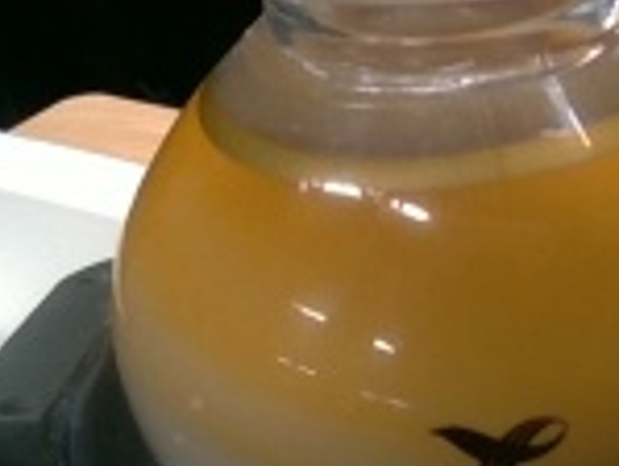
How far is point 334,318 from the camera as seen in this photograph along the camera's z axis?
0.059 m

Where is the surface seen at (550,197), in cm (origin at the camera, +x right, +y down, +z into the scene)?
(1.6, -0.2, 5.9)

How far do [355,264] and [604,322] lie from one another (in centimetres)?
1.7

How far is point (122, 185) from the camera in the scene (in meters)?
0.533

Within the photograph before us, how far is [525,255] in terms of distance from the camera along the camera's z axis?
0.188ft

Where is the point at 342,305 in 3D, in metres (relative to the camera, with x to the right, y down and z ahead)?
(0.002, 0.005, 0.059)

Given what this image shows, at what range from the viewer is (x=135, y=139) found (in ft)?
2.026

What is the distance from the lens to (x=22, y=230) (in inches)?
14.80

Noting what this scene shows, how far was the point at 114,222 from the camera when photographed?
1.127 ft

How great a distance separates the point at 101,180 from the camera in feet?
1.784

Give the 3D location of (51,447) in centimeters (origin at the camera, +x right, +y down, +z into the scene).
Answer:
(-2.0, 1.6, 7.0)

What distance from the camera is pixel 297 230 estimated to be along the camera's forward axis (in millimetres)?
62

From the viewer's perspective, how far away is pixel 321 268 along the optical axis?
2.38 inches
